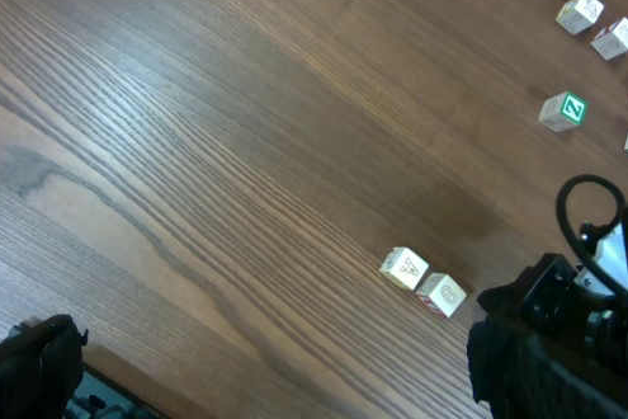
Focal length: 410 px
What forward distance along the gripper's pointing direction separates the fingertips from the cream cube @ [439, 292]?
Estimated 24.2 cm.
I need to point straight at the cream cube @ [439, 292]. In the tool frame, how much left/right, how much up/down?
Move 15.3 cm right and 19.0 cm down.
